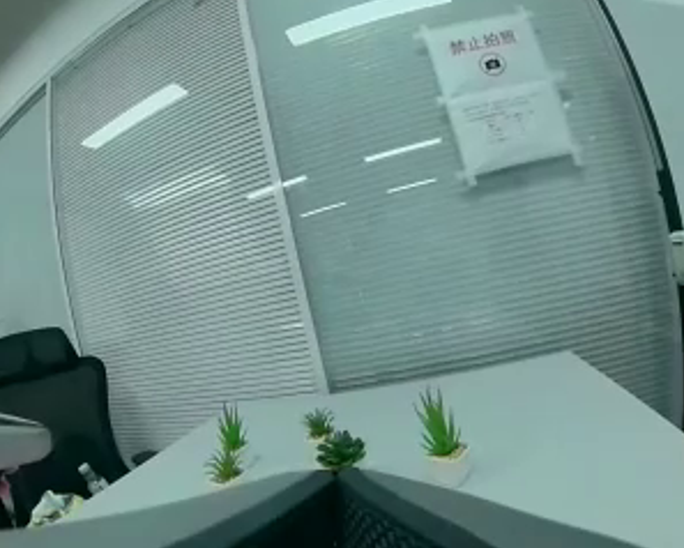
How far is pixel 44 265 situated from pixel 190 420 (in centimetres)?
104.4

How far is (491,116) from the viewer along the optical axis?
87.7 centimetres

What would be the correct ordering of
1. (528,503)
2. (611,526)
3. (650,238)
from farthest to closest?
(650,238) > (528,503) > (611,526)

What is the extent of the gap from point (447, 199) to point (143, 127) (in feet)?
3.668

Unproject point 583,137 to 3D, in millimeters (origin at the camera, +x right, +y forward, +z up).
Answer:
(666, 830, 390)

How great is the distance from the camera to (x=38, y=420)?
3.072ft

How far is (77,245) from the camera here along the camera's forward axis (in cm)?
128.0

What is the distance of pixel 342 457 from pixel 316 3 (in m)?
1.280

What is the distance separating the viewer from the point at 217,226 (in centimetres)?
109.7

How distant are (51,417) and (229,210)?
99.0cm

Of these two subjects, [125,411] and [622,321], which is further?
[125,411]

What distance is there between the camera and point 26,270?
1.402m

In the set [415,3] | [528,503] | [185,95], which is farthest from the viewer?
[185,95]

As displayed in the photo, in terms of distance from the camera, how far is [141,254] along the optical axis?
1181 millimetres

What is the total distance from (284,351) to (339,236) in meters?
0.391

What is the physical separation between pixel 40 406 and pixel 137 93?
1.233 m

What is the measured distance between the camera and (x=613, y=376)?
817mm

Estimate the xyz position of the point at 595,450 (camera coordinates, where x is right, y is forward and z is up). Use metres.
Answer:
(0.341, 0.371, -0.230)

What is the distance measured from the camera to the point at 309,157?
1.022m

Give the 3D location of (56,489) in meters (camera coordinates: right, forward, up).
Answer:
(-1.013, 0.885, -0.739)

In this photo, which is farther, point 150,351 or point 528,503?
point 150,351

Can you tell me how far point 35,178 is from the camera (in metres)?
1.372

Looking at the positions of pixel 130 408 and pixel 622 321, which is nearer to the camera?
pixel 622 321
